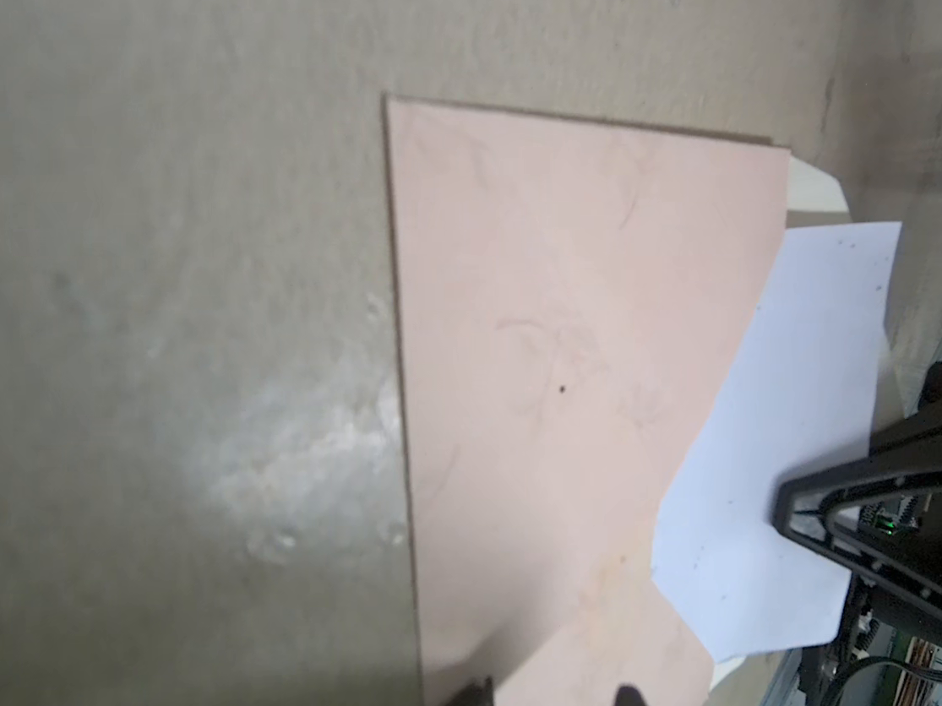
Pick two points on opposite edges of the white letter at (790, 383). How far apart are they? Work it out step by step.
Actual size ≈ 12.3 cm
Edge pixels: (728, 658), (827, 225)
Size in the image = √((827 - 728)² + (658 - 225)²) = 444 px
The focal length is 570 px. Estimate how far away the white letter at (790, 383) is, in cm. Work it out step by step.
Depth = focal length · actual size / size in the image = 570 · 12.3 / 444 = 15.8 cm
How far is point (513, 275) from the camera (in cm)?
8.0
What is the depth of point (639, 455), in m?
0.116
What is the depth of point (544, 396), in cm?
9.1
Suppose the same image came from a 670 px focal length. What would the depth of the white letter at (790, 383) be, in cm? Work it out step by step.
Depth = focal length · actual size / size in the image = 670 · 12.3 / 444 = 18.6 cm
